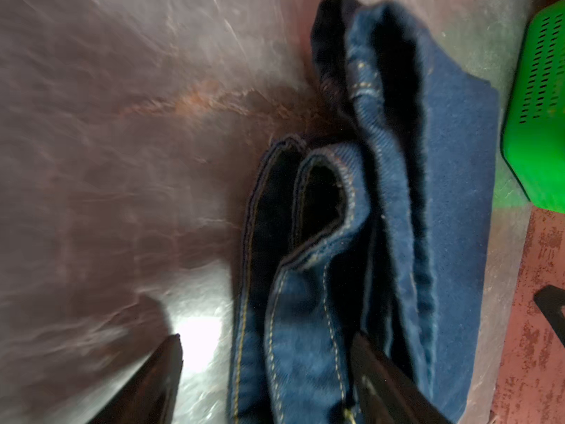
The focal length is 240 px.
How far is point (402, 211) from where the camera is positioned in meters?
0.091

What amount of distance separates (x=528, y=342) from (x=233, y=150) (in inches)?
30.57

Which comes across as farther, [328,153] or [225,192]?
[225,192]

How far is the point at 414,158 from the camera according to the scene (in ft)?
0.312

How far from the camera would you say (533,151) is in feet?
1.064

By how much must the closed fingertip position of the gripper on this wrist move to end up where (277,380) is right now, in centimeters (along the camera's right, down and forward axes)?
(0.5, 1.8, 1.0)

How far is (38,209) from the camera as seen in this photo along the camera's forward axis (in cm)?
6.9

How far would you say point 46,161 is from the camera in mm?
69

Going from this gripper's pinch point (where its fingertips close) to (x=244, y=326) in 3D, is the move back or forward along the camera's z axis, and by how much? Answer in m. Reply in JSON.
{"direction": "forward", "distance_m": 0.020}

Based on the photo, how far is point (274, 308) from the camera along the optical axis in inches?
3.84

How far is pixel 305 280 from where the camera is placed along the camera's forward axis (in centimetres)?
9.9

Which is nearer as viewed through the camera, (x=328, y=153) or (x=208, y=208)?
(x=328, y=153)

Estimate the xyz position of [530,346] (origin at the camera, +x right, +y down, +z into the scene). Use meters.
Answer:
(0.538, 0.273, 0.557)

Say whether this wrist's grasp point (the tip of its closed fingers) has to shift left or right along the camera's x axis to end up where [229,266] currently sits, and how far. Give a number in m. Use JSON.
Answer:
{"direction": "left", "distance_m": 0.018}

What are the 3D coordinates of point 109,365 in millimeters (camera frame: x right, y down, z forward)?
(-65, 54, 86)

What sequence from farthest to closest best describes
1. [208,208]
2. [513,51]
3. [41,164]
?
[513,51]
[208,208]
[41,164]

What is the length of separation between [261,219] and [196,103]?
0.177 ft

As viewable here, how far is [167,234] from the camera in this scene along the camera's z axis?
0.306 feet

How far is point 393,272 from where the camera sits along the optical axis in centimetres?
8.9

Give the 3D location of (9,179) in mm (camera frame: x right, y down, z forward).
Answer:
(-80, -9, 64)

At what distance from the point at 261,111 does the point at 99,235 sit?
82 millimetres

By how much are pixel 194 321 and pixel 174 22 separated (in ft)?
0.372

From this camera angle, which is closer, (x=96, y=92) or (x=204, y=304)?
(x=96, y=92)

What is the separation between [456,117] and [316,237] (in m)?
0.114

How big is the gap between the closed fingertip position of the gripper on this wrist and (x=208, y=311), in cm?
3.2

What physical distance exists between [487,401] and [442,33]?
64.0 cm

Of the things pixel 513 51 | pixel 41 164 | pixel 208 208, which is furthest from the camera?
pixel 513 51
